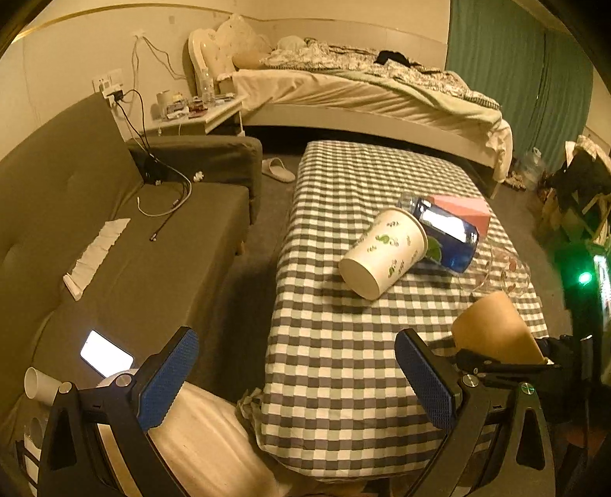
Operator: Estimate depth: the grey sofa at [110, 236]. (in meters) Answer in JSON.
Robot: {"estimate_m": 0.560}
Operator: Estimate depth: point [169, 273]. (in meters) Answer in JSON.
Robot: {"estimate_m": 0.499}
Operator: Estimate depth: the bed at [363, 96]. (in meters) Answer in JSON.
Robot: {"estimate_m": 1.134}
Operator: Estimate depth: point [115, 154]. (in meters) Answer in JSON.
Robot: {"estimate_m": 0.604}
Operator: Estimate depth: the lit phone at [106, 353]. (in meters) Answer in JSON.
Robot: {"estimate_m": 0.332}
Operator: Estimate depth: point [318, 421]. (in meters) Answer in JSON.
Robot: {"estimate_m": 0.158}
